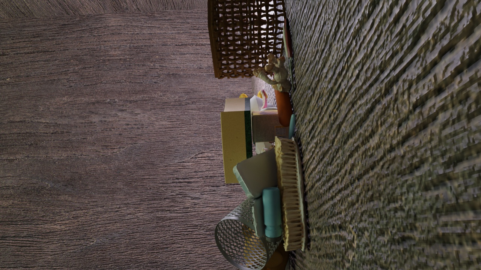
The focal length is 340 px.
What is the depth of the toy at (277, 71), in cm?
90.4
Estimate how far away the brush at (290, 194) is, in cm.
81.2
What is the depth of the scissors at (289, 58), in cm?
86.8
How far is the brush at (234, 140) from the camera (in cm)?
99.3
